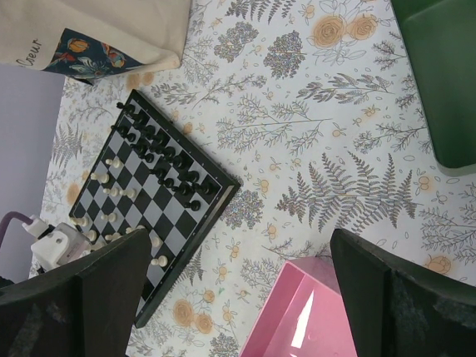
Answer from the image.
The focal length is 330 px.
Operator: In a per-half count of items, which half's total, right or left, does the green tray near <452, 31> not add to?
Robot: Left
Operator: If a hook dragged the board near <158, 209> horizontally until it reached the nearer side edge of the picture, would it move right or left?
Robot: Left
